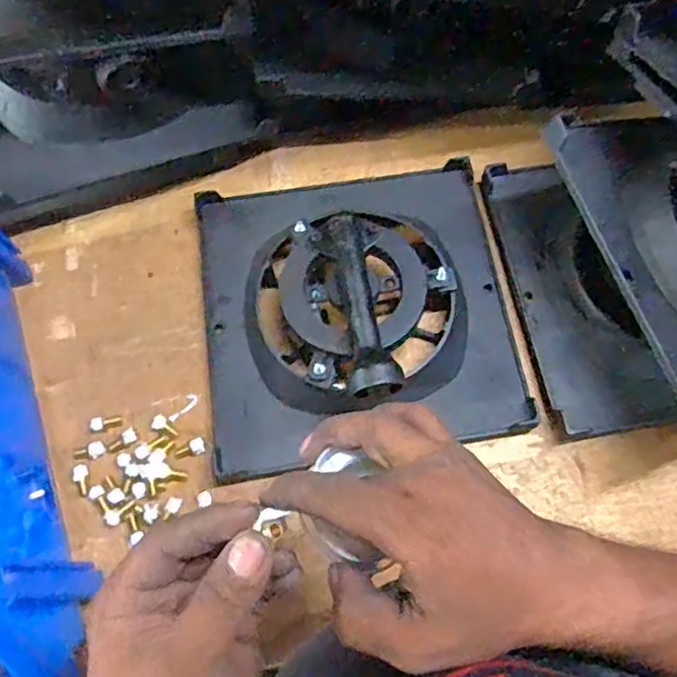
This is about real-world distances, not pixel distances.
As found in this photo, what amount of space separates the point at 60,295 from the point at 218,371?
0.621 ft

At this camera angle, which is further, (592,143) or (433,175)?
(433,175)

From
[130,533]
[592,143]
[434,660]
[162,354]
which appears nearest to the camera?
[434,660]

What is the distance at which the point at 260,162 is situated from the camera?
71.2cm

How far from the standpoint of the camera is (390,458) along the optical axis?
0.968ft

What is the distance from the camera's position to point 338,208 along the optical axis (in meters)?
0.67

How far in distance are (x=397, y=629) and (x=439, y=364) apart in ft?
1.21

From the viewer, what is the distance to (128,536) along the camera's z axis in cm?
56.9

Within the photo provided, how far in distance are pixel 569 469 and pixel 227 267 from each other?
39.0cm

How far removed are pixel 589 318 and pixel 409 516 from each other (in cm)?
42.3

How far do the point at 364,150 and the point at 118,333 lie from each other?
0.34 meters

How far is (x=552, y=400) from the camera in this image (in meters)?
0.59

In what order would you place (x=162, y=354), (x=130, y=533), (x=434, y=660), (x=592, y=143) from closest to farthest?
(x=434, y=660) → (x=592, y=143) → (x=130, y=533) → (x=162, y=354)

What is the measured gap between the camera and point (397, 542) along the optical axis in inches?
10.09

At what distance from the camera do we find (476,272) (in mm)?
639

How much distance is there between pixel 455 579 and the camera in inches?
10.02

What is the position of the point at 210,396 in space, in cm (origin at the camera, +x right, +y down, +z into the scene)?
(-12.3, 5.6, 61.5)

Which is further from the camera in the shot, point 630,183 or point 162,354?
point 162,354

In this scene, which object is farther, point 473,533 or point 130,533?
point 130,533

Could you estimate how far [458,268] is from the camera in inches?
25.30

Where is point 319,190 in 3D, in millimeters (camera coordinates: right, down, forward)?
(-20, -161, 671)

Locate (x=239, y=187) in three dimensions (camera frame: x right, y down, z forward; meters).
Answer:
(-0.110, -0.169, 0.695)

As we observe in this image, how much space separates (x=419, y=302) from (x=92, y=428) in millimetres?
327
